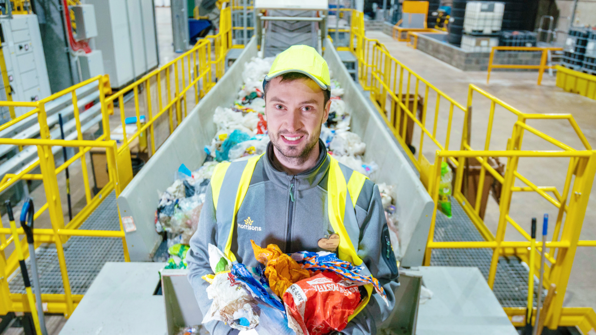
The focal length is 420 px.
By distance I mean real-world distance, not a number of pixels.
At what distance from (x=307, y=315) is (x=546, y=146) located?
8.02 metres

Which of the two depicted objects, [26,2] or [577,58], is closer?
[26,2]

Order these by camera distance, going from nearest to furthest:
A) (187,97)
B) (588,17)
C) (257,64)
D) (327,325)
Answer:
(327,325) < (257,64) < (187,97) < (588,17)

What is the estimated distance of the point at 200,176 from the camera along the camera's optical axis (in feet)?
13.9

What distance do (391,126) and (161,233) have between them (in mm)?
3945

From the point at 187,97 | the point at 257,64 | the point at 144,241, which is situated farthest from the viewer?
the point at 187,97

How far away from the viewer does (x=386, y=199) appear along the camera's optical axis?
385 cm

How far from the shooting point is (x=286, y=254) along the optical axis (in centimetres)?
171

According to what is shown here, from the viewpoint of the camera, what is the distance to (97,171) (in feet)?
17.5

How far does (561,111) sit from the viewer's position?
1005cm

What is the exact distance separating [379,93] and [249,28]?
5176 mm

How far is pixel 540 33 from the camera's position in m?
15.7

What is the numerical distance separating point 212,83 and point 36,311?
6.84 m

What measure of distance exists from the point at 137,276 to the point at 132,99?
938cm

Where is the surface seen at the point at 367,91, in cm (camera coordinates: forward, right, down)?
(769, 126, -139)

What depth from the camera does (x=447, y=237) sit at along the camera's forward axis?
374cm

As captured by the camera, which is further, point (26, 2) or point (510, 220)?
point (26, 2)

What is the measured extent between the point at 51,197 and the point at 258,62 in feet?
23.8

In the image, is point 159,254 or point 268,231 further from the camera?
point 159,254

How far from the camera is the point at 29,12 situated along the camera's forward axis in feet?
23.5

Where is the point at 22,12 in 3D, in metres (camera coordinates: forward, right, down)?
(6.96, -4.57, -2.56)

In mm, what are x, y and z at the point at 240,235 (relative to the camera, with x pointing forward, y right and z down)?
(1736, -237, 281)

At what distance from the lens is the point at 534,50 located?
1405 cm
